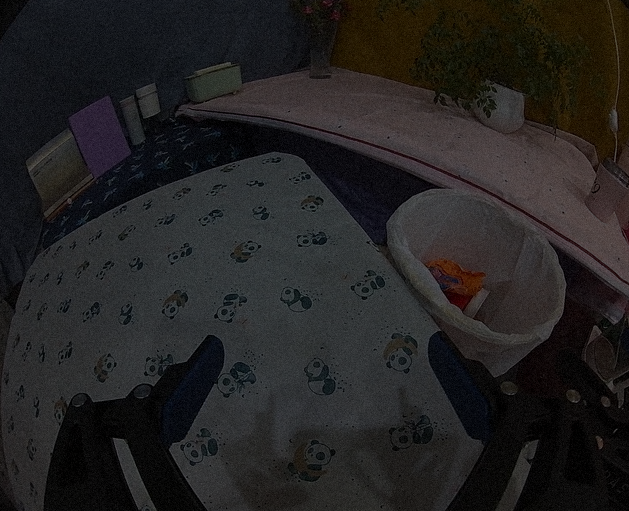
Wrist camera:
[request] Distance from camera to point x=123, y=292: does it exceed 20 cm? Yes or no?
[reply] yes
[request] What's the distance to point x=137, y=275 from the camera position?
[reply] 28.1 cm
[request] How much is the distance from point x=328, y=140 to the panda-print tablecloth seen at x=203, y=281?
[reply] 35.5 cm
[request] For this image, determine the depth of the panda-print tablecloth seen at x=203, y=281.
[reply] 27.1 cm
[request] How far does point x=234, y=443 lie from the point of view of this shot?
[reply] 16.0 cm
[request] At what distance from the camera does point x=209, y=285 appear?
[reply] 26.7 cm
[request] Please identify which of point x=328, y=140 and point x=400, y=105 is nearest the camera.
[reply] point x=328, y=140
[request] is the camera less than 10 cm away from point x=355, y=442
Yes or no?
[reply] no
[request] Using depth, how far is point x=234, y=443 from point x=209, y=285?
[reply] 16.4 cm
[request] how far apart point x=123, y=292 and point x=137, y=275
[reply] 2.9 cm
